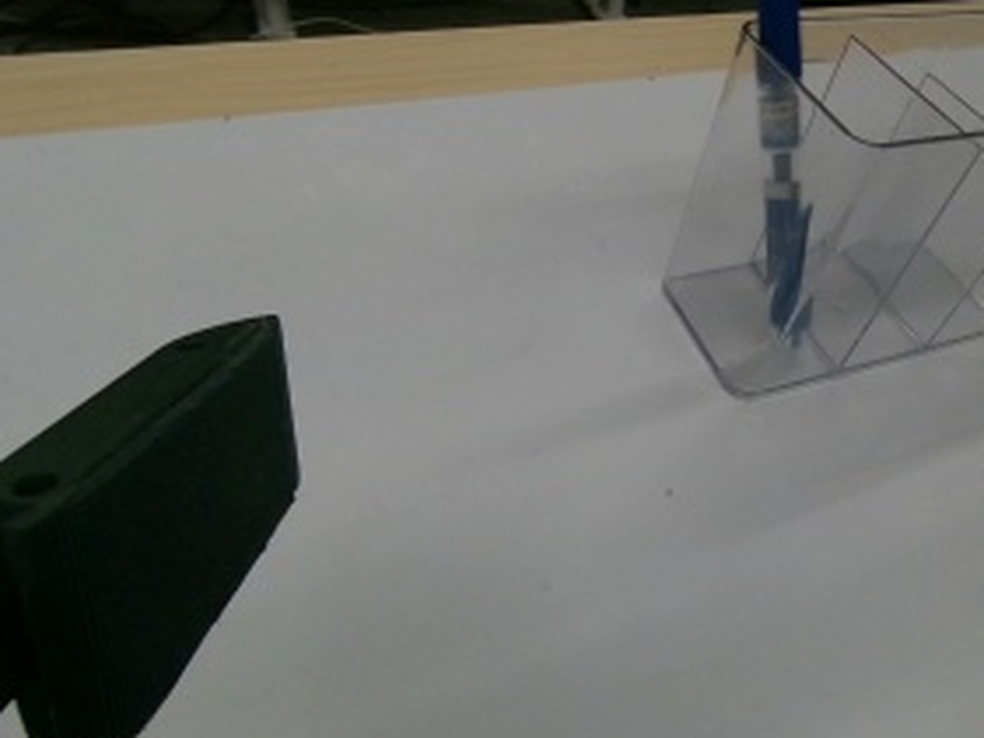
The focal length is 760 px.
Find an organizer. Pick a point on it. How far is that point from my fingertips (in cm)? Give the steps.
Where the fingertips would meet: at (667, 383), depth ≈ 11.2 cm
Organizer: at (912, 169), depth ≈ 18.8 cm
Ahead = object depth - fingertip depth = 18.8 - 11.2 = 7.6 cm
Right of the fingertips ≈ 6.8 cm
Down from the fingertips ≈ -4.9 cm
Straight-line distance = √(ahead² + right² + down²) = √(7.6² + 6.8² + (-4.9)²) = 11.3 cm
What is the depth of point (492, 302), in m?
0.264
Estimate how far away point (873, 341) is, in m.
0.256
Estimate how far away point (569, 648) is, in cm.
19.0
